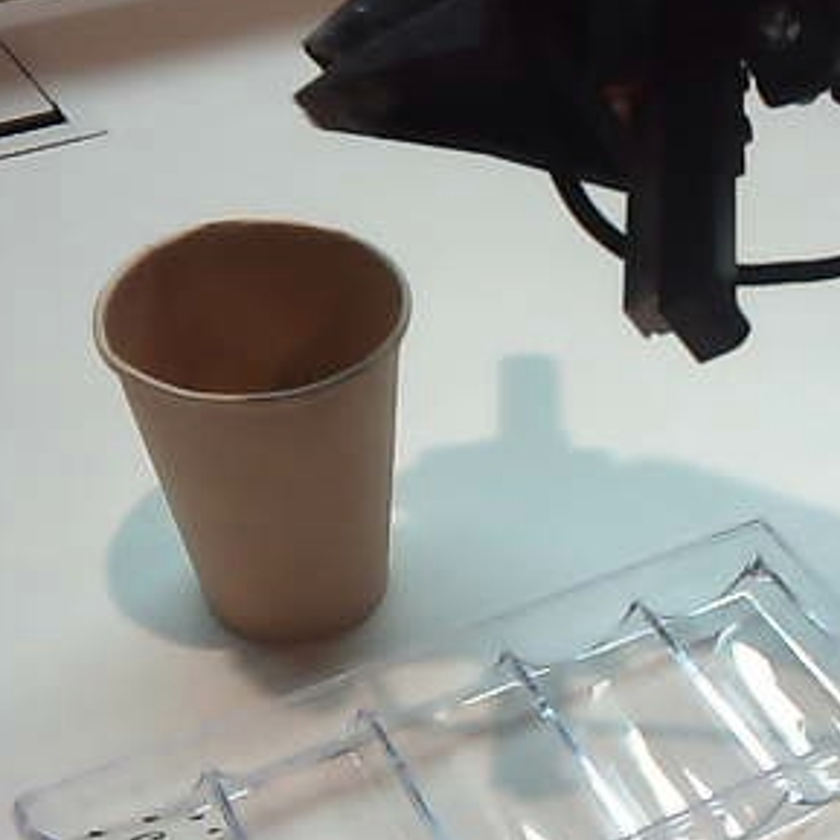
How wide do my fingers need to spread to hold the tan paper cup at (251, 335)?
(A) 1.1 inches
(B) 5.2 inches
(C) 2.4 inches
(C) 2.4 inches
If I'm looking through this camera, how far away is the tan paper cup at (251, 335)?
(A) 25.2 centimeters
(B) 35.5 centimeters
(B) 35.5 centimeters
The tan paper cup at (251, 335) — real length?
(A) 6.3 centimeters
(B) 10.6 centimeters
(B) 10.6 centimeters
